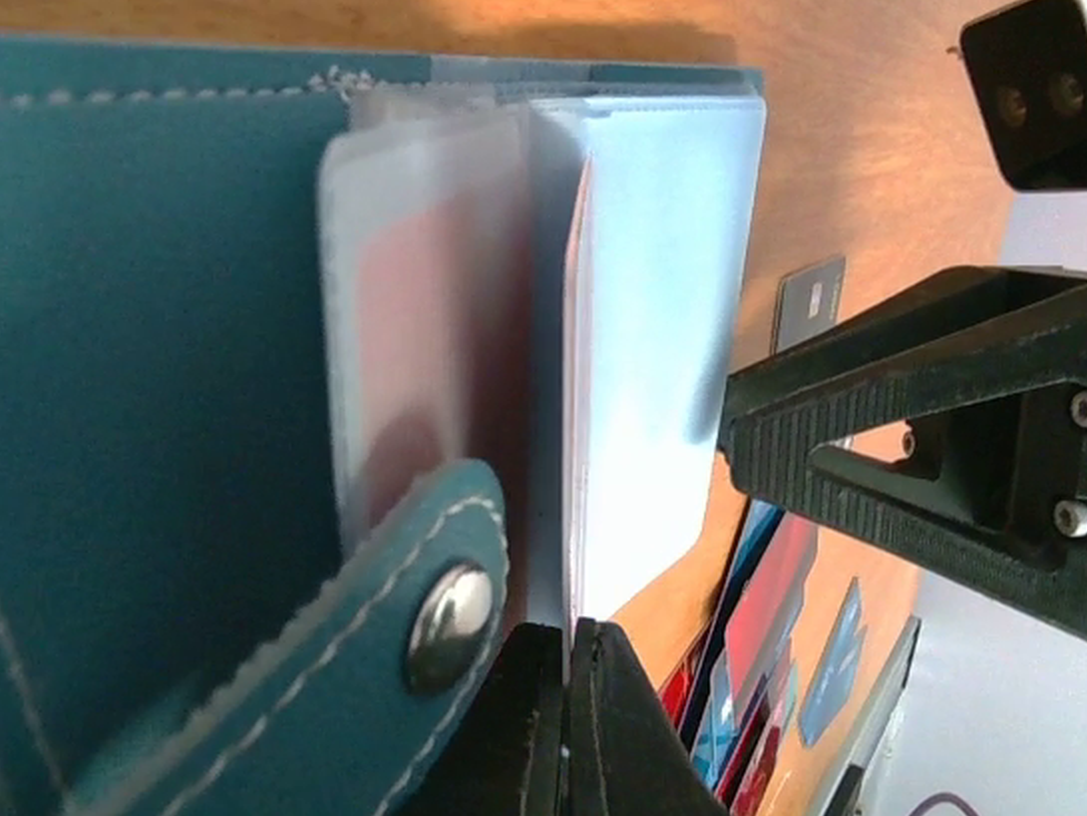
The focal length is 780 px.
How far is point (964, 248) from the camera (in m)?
0.457
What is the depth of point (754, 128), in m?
0.142
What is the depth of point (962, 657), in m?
0.743
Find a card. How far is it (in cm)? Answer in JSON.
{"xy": [816, 721], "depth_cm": 42.8}
